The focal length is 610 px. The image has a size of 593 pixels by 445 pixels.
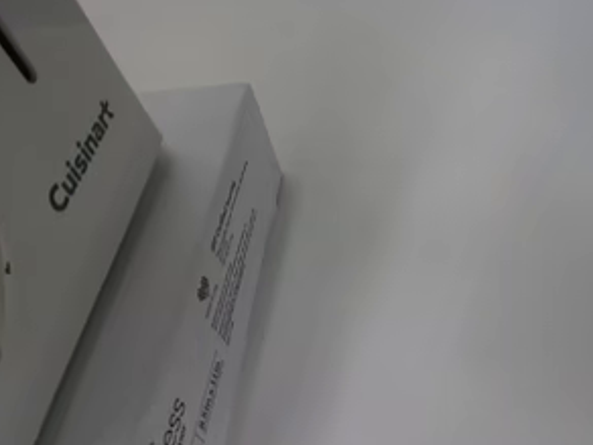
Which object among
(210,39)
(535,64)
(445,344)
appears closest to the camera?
(445,344)

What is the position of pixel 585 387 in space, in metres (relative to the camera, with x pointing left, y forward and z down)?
(-0.091, 0.196, 0.052)

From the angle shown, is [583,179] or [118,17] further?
[118,17]

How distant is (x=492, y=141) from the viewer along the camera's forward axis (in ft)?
0.900

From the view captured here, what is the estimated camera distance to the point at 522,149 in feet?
0.875

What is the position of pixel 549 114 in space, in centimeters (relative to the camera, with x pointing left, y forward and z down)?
(-11.2, 27.6, -4.8)

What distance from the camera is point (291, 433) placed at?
211mm

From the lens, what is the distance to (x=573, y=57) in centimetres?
29.5

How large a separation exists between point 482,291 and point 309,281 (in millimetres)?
67

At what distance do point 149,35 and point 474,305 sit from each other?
0.298 meters

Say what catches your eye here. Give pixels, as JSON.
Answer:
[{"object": "box", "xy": [210, 318]}]

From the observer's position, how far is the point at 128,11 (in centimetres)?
45.0

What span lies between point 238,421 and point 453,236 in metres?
0.109

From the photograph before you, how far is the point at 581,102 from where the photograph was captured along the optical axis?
27.5 cm

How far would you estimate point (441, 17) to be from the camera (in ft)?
1.131

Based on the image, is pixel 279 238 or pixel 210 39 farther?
pixel 210 39

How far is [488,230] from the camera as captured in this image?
0.244 metres

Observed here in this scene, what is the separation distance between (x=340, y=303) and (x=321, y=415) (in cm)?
4.5
